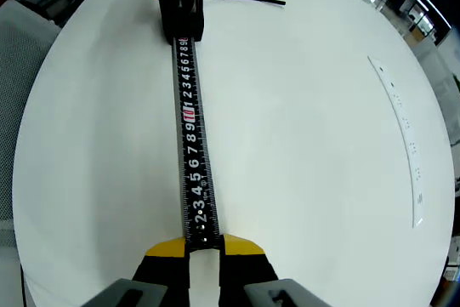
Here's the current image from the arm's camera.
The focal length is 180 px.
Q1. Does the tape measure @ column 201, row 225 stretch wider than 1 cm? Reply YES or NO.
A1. YES

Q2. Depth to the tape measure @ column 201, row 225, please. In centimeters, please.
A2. 11.5 cm

